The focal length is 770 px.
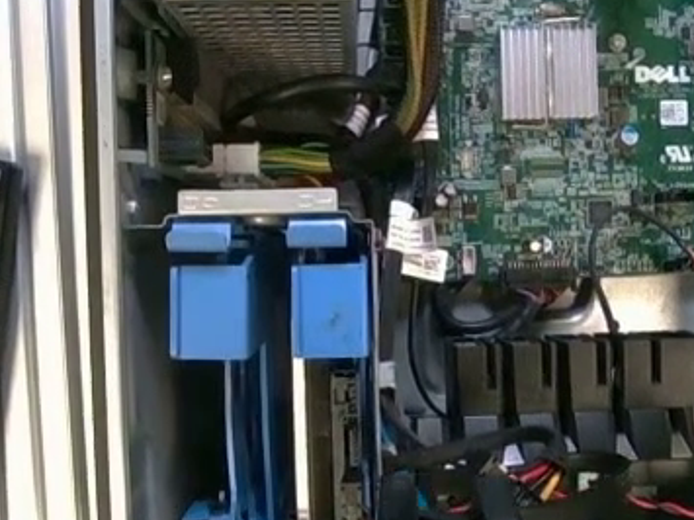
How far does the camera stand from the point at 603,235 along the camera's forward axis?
0.352 meters

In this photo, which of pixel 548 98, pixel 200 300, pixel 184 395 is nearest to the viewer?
pixel 200 300

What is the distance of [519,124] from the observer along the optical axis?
1.150ft

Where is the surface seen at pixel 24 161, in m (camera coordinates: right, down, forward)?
(-0.156, -0.048, 0.379)

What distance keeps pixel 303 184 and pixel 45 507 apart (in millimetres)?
219

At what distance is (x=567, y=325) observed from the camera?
0.362 m

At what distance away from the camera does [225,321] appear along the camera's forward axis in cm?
21.7

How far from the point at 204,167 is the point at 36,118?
176mm

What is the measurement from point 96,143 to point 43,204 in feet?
0.635

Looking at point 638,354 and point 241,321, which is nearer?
point 241,321

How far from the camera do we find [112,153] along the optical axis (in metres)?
0.203

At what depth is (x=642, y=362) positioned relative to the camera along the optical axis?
0.278 metres

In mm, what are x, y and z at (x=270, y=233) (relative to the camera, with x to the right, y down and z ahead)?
(-23, -8, 239)

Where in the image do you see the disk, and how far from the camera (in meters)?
(327, 315), 0.217 meters

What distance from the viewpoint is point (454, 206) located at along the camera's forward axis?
354mm

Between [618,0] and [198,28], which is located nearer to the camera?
[198,28]

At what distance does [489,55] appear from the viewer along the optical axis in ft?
1.154

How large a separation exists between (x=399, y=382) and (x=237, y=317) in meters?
0.153
